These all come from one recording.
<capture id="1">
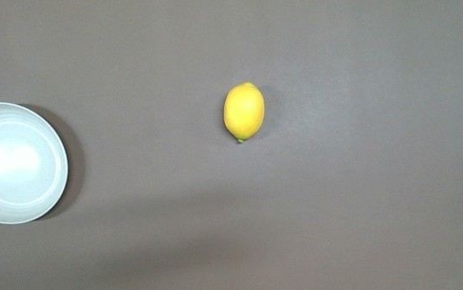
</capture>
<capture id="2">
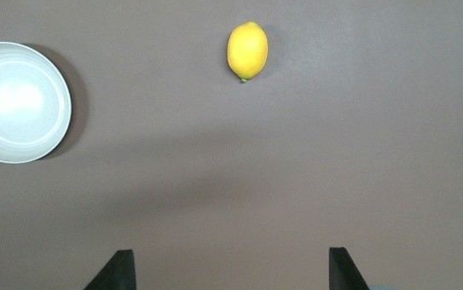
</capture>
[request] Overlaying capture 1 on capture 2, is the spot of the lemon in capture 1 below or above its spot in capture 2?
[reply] Below.
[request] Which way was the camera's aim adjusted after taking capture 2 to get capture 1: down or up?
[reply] Up.
